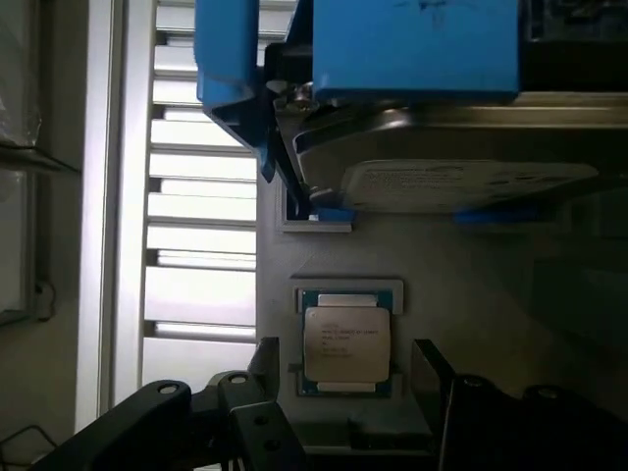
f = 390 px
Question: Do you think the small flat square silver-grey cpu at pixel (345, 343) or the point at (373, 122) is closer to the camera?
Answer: the point at (373, 122)

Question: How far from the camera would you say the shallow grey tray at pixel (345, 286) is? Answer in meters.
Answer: around 0.192 meters

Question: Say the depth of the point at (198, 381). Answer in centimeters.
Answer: around 21.4 centimeters

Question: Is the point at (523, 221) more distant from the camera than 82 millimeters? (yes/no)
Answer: yes

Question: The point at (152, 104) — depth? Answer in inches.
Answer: around 8.3 inches

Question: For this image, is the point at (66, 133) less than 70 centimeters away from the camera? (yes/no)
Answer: no

